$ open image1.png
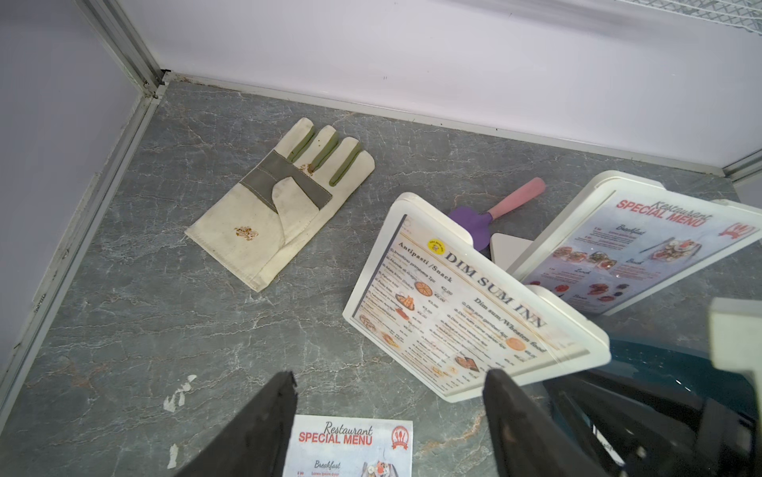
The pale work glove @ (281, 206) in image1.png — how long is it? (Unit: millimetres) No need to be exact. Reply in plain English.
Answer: The overall length of the pale work glove @ (281, 206) in image1.png works out to 244mm.
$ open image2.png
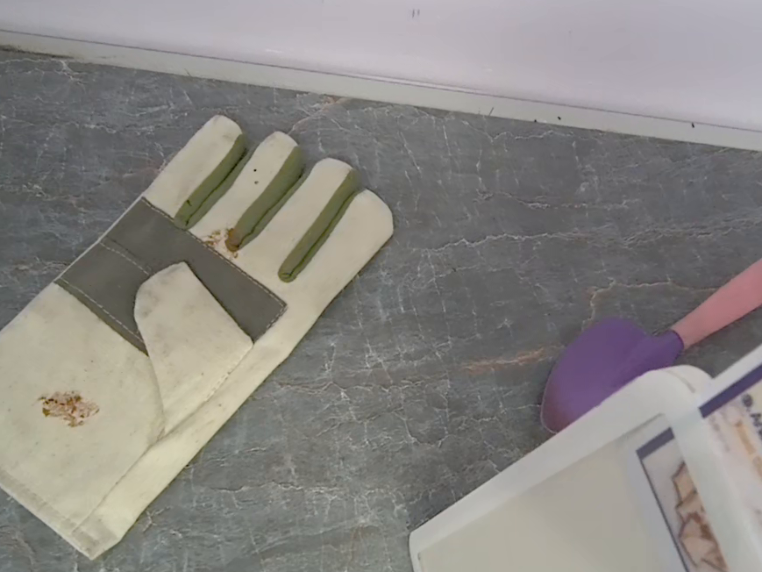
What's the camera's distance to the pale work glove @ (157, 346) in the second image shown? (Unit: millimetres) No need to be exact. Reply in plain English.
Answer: The pale work glove @ (157, 346) in the second image shown has a depth from the camera of 341mm.
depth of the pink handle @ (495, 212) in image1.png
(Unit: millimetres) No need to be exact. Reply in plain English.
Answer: Looking through the camera, the pink handle @ (495, 212) in image1.png is about 430mm away.
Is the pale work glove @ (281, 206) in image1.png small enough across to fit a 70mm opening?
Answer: no
